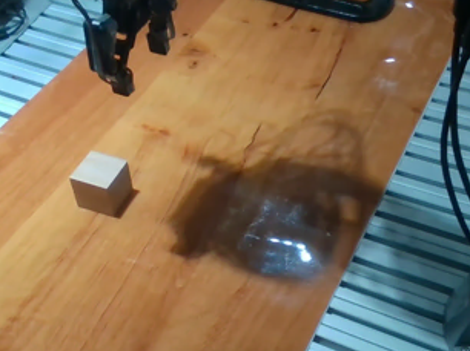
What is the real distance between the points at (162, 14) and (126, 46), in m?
0.072
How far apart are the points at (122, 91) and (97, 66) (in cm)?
4.7
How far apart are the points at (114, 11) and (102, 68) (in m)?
0.062
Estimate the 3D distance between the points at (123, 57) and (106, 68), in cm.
2.8
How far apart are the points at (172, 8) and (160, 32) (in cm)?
3.2
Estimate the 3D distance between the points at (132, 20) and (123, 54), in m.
0.038
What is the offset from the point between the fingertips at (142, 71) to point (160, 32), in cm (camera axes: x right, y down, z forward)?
2.2, -4.6, 0.1
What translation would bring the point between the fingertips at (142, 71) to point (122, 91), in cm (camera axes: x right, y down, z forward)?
-1.8, 3.1, -4.1
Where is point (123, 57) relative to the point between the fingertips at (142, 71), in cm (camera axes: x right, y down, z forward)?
-1.1, -0.1, -6.9
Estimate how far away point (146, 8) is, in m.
0.785
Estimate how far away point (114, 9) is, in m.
0.745
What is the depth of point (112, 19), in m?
0.752
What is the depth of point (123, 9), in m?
0.753
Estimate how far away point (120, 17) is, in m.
0.753
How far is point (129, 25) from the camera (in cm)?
76.8
